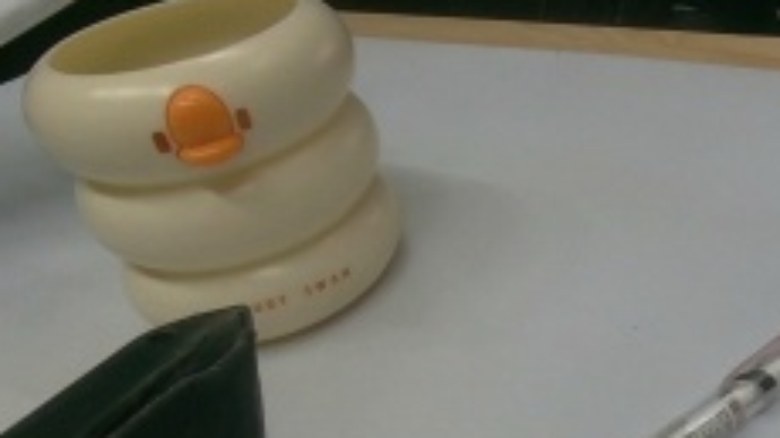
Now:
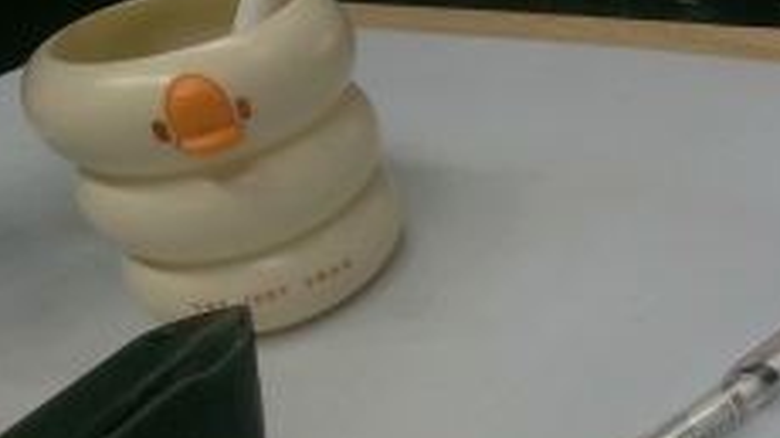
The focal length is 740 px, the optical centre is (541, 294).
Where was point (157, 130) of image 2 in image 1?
[158, 141]
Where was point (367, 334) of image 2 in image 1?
[367, 342]
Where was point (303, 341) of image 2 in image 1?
[303, 349]
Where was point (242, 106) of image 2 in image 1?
[242, 117]
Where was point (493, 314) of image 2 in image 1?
[491, 321]
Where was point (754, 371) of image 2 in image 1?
[751, 378]
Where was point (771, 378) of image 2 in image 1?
[768, 385]
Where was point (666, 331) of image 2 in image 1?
[663, 338]
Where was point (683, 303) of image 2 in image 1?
[680, 311]
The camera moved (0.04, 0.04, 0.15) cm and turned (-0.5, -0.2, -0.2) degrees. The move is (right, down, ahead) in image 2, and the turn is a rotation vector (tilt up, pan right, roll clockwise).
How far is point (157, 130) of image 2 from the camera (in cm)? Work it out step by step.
In image 1: (158, 141)
Lens distortion: small
With the camera's turn undone = (158, 141) rotated by (0.5, 0.2, 0.2) degrees = (161, 133)
Shift in x = 161 − 157 = 4 px, too small to triangulate
Depth ≈ 20.2 cm
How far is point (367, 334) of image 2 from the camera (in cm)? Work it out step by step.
In image 1: (367, 342)
Lens distortion: small
With the camera's turn undone = (367, 342) rotated by (0.5, 0.2, 0.2) degrees = (370, 335)
Shift in x = 370 − 367 = 3 px, too small to triangulate
Depth ≈ 25.4 cm
